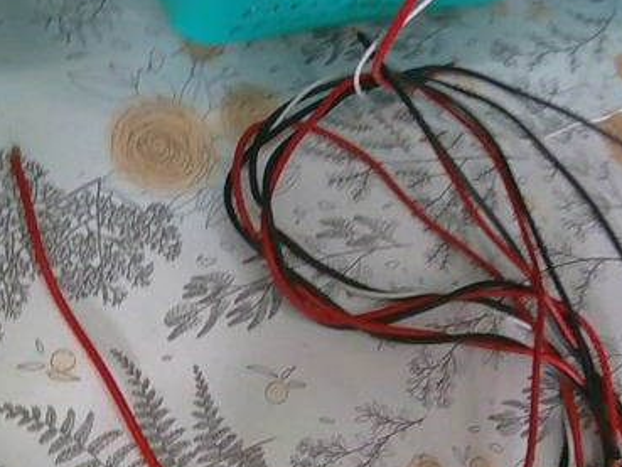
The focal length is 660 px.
(1) Which has the larger distance to the camera, the point at [100, 176] or the point at [59, 385]? Answer in JSON.
Solution: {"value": "point at [100, 176]"}
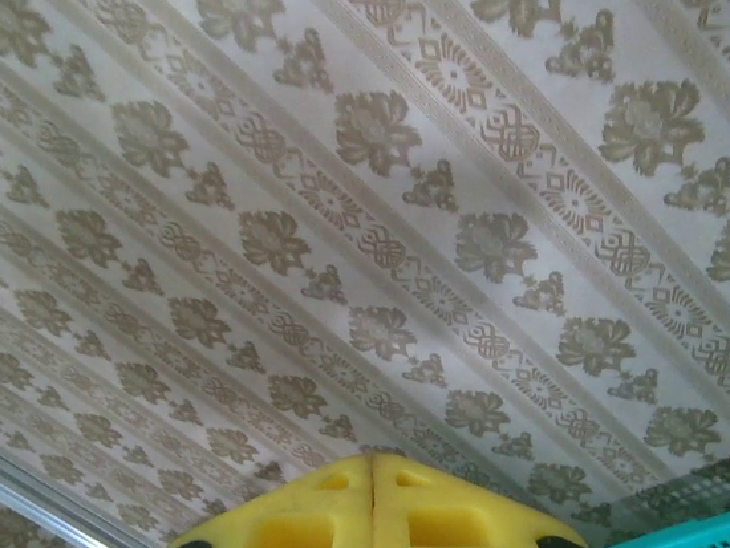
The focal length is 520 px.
(2) Which has the larger distance to the camera, the point at [24, 438] or the point at [555, 238]? Answer in JSON.
Solution: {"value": "point at [24, 438]"}
